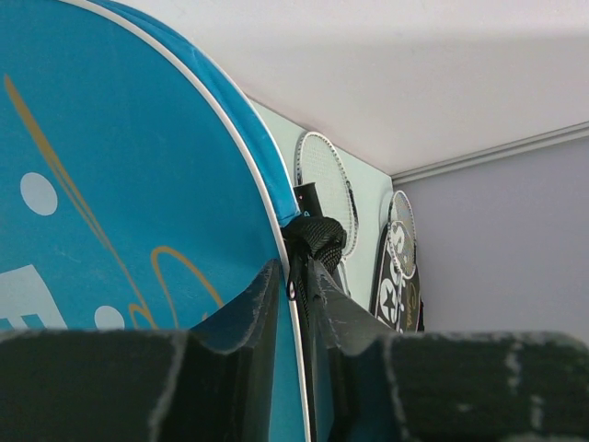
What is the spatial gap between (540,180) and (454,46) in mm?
550

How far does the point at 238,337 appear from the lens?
7.1cm

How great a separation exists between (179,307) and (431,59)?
1.628ft

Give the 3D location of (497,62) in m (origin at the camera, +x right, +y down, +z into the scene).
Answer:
(0.297, -0.240, 0.529)

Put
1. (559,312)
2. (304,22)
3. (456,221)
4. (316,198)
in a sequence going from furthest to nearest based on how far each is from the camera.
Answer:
(456,221) → (559,312) → (316,198) → (304,22)

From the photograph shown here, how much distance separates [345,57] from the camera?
0.48 metres

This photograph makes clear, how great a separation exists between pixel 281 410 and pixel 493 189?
3.067ft

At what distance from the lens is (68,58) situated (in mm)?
143

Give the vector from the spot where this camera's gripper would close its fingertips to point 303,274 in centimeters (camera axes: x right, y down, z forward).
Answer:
(0.4, 0.3, -0.5)

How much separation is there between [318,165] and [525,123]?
478 millimetres

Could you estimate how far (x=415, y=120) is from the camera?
0.69 metres

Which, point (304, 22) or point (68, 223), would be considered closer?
point (68, 223)

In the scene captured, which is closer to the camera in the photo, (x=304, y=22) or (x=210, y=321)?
(x=210, y=321)

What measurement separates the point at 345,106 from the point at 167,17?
1.054 feet

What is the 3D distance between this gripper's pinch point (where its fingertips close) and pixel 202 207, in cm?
4.5

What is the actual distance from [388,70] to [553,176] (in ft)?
1.93

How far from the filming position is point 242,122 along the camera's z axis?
140mm

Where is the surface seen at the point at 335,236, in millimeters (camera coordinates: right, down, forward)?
(17, 5, 159)

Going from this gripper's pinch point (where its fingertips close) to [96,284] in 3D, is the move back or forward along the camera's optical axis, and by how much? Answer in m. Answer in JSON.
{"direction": "forward", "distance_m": 0.033}

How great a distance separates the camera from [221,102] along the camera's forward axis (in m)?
0.14

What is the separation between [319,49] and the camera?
0.46m

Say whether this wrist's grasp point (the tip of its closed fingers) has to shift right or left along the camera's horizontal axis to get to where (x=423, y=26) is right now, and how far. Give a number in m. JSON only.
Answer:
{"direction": "right", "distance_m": 0.157}

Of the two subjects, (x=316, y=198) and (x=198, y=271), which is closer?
(x=198, y=271)

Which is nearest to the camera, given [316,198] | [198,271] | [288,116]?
[198,271]

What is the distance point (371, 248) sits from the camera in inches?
31.58

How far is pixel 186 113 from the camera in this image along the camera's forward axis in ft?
0.45

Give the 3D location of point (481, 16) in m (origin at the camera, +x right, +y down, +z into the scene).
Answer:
(0.223, -0.251, 0.431)
